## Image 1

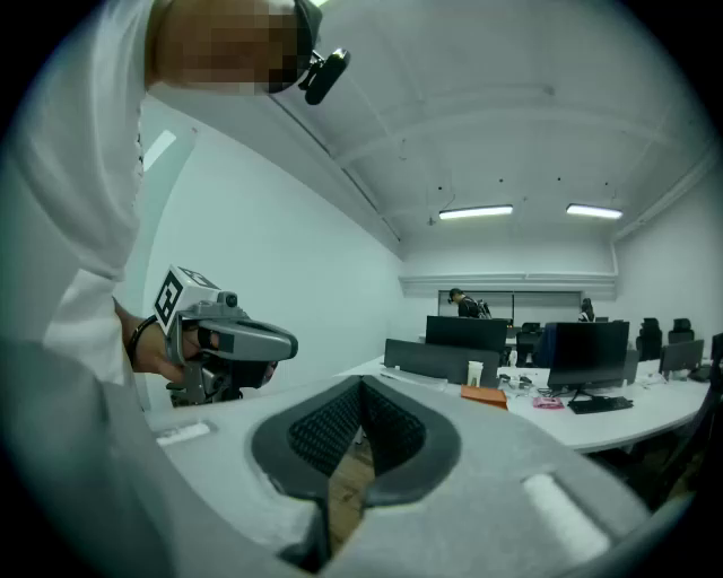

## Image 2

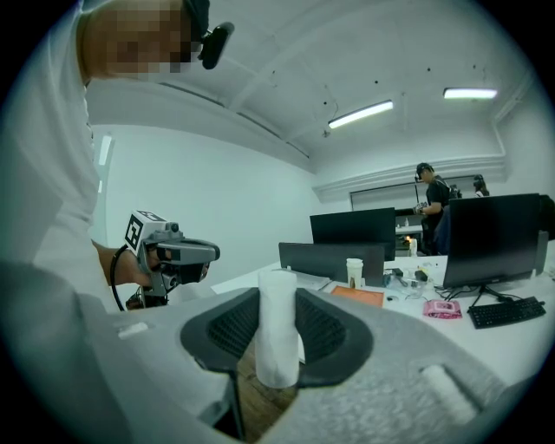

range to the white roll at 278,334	0.09 m
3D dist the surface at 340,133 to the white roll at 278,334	4.11 m
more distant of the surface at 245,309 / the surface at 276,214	the surface at 276,214
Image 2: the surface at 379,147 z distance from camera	2.61 m
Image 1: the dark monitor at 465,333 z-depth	1.17 m
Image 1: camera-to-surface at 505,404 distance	0.59 m
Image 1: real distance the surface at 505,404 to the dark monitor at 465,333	0.62 m
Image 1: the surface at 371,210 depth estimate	3.14 m
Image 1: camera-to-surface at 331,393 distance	0.09 m
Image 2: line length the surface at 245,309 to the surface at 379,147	4.07 m
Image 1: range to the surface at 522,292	3.15 m
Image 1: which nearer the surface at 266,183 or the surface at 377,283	the surface at 266,183
